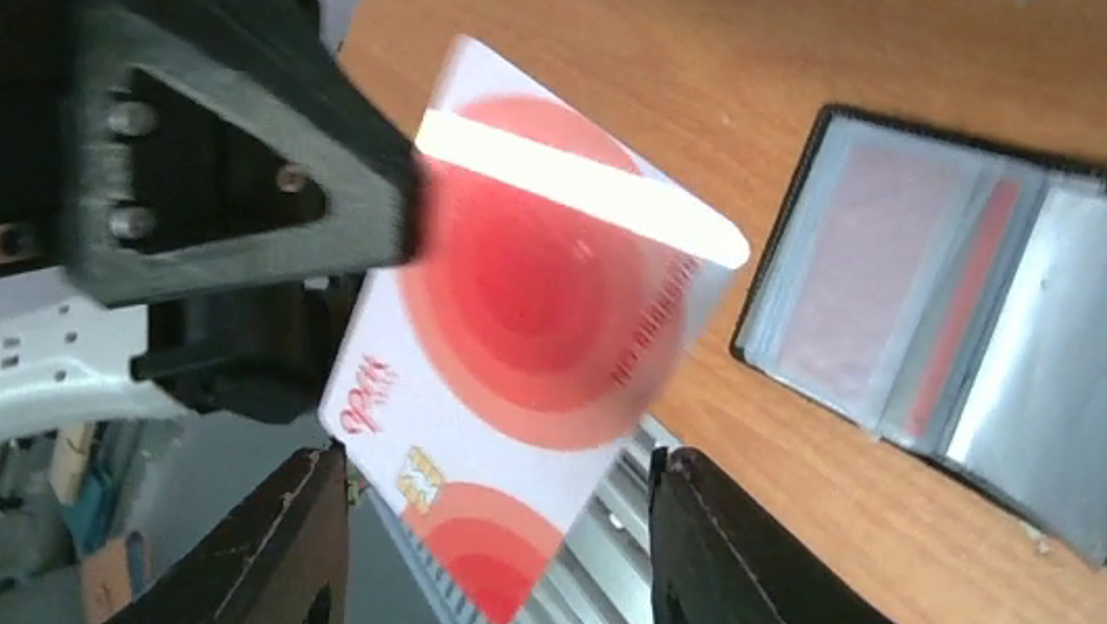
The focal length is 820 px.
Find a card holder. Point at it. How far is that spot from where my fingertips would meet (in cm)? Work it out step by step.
Where the fingertips would meet: pixel (497, 489), depth ≈ 9.5 cm
Card holder: pixel (918, 255), depth ≈ 26.2 cm
Forward = object depth - fingertip depth = 26.2 - 9.5 = 16.7 cm
Right of the fingertips ≈ 13.6 cm
Down from the fingertips ≈ -1.5 cm
Distance = √(forward² + right² + down²) = √(16.7² + 13.6² + (-1.5)²) = 21.6 cm
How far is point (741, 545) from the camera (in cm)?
6.7
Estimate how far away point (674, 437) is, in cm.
33.8
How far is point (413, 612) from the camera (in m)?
0.44
